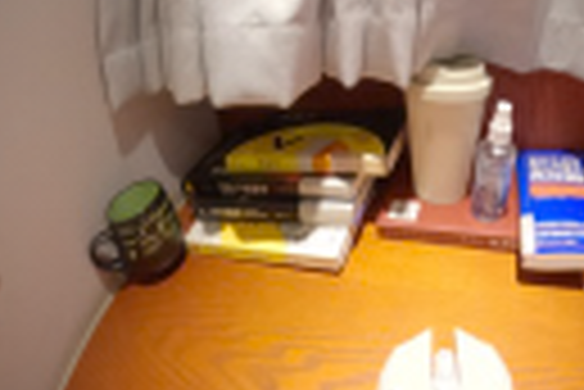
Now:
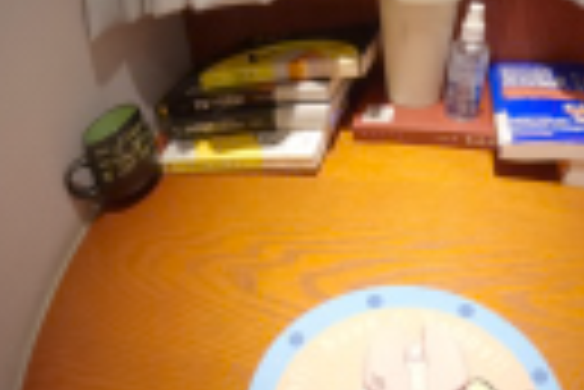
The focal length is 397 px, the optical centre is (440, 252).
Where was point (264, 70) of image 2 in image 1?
[290, 160]
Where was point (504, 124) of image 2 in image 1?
[529, 230]
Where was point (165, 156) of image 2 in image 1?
[191, 235]
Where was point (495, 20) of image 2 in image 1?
[524, 109]
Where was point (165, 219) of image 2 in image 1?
[189, 304]
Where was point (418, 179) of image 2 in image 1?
[441, 284]
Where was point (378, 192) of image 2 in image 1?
[399, 298]
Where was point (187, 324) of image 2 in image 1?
out of view
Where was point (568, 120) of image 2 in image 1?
out of view
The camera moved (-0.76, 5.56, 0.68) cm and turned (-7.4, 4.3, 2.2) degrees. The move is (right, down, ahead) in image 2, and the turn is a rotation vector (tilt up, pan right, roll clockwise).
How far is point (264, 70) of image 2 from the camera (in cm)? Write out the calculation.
Same point in image 1: (290, 160)
Lens distortion: too large to triangulate
Estimated depth ~ 37.8 cm
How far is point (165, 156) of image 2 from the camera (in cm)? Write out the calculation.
Same point in image 1: (191, 235)
Lens distortion: too large to triangulate
Estimated depth ~ 38.3 cm
